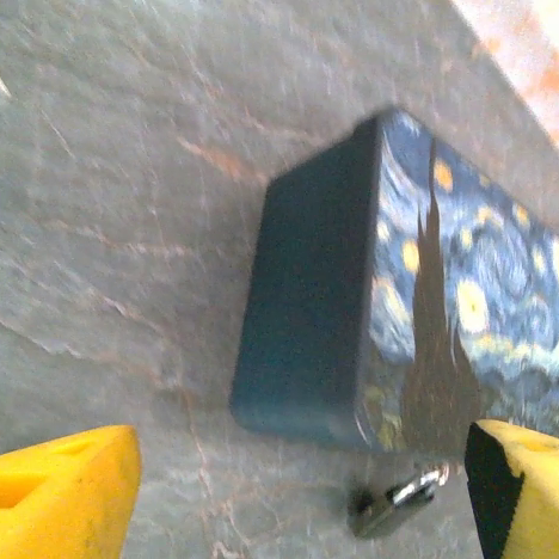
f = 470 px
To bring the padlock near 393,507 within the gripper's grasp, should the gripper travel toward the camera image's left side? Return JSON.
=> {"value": "no"}
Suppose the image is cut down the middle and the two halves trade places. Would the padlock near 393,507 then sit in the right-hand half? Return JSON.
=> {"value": "no"}
